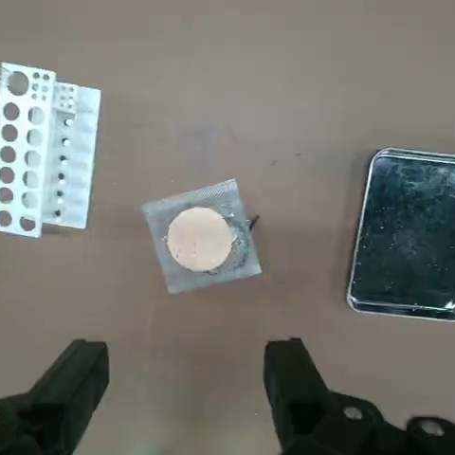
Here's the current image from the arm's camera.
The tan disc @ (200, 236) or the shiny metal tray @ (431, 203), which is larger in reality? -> shiny metal tray
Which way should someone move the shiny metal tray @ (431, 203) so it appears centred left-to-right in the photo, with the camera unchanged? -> left
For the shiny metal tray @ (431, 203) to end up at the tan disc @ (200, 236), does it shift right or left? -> left
